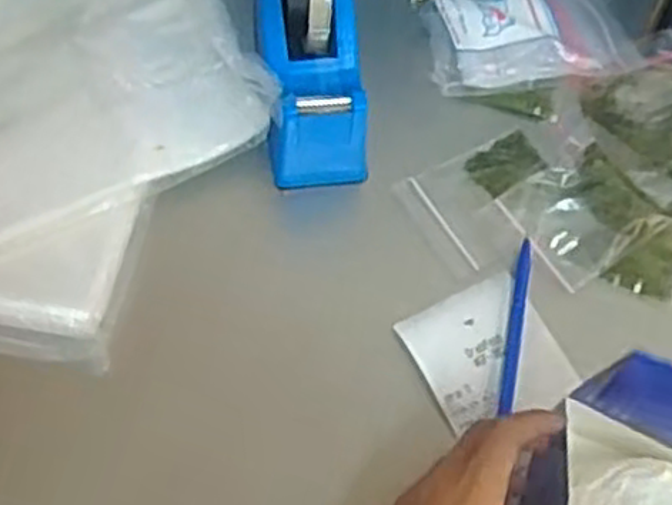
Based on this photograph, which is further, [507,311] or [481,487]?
[507,311]

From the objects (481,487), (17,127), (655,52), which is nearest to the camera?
(481,487)

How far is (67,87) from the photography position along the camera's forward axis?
541mm

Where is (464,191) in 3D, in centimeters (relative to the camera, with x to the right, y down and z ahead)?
(7.8, -3.9, 56.6)

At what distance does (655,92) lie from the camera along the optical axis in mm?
590

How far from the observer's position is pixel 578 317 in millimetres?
541

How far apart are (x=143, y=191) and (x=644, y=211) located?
30.0cm

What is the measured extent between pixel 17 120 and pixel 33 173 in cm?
4.3

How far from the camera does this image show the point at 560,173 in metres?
0.567

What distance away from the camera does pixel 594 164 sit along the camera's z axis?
0.566 meters

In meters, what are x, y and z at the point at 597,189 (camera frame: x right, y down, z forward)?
(0.157, -0.041, 0.565)

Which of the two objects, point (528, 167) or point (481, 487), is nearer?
point (481, 487)

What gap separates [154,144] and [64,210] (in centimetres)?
6.6

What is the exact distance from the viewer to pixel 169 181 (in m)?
0.534

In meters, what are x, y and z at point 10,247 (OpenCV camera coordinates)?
(-0.187, -0.003, 0.500)

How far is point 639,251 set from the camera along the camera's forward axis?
0.555 metres

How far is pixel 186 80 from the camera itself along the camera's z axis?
0.545 m

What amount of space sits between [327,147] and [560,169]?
0.480 ft

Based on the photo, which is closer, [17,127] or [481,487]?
[481,487]

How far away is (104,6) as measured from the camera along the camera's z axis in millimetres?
557

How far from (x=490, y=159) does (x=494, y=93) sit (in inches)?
1.83

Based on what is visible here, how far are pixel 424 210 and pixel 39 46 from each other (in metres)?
0.268

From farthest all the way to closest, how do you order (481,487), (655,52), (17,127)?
1. (655,52)
2. (17,127)
3. (481,487)
